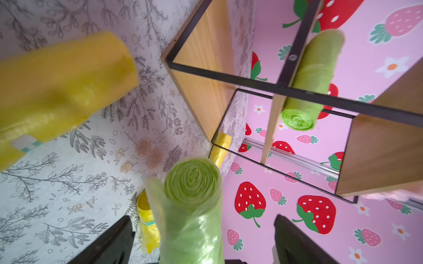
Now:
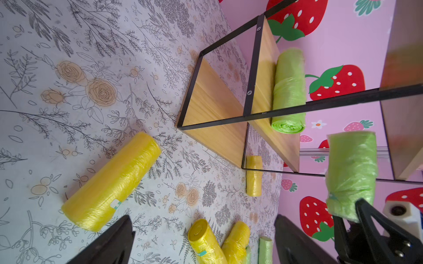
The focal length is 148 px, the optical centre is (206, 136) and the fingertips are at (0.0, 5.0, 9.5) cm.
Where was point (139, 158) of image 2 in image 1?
[98, 77]
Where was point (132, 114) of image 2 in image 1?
out of view
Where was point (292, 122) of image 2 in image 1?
[307, 117]
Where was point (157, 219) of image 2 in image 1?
[101, 177]
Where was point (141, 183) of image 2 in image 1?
[87, 121]
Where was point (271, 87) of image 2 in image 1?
[298, 66]
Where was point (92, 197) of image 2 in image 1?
out of view
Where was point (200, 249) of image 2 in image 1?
[149, 219]
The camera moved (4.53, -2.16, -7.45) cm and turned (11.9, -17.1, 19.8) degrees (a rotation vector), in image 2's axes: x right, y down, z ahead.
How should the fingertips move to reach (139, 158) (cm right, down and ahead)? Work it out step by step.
Same point in image 1: (98, 77)
Lens distortion: small, but non-square pixels can throw off triangulation
Depth ≈ 21.9 cm
Right of the camera ≈ -9.8 cm
Down from the camera ≈ 3.0 cm
From the fingertips = (right, down, depth) - fingertips = (-9.8, 3.0, 21.9) - (0.0, 5.0, 9.5) = (-9.8, -2.0, 12.4) cm
Between the fingers? no
